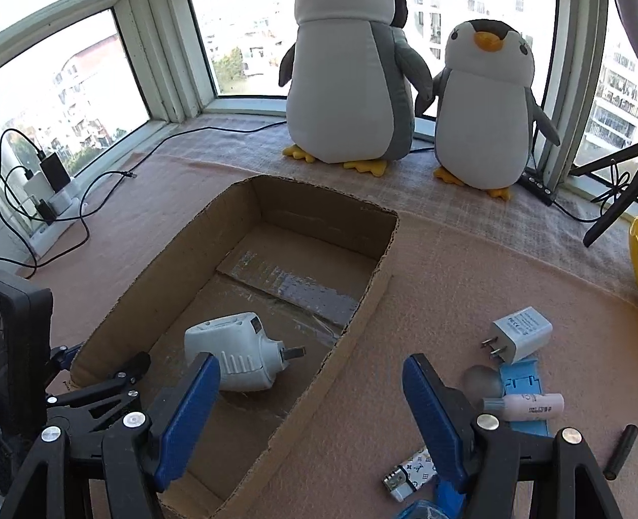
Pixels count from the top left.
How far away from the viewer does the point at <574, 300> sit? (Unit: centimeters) Around 23.9 cm.
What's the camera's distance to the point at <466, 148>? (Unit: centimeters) About 32.2 cm from the camera.
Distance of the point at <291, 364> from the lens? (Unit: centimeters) The depth is 23.2 cm.
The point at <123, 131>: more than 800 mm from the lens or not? No.
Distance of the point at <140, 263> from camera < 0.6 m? Yes.
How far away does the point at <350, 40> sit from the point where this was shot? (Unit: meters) 0.290 m, roughly.
